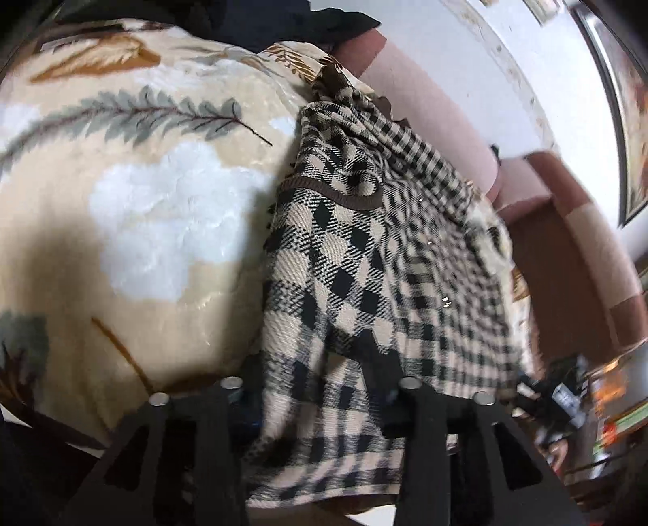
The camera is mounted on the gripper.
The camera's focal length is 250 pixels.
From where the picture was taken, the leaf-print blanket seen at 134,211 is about ten centimetres away.
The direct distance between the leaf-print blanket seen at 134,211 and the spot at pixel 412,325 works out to twenty-two centimetres.
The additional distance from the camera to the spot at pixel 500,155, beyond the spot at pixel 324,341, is eighty-one centimetres.
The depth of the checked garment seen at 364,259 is fourteen centimetres.
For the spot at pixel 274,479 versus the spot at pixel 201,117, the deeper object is the spot at pixel 201,117.
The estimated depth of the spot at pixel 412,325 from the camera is twenty centimetres.
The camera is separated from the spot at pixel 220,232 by twelve centimetres.
